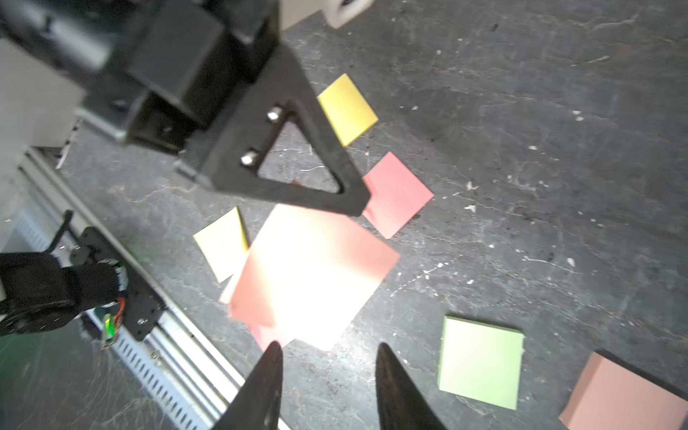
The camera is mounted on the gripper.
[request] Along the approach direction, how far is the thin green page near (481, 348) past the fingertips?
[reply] 11.9 centimeters ahead.
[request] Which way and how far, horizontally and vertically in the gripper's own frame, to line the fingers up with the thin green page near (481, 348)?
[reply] Move 16.8 centimeters right and 15.8 centimeters down.
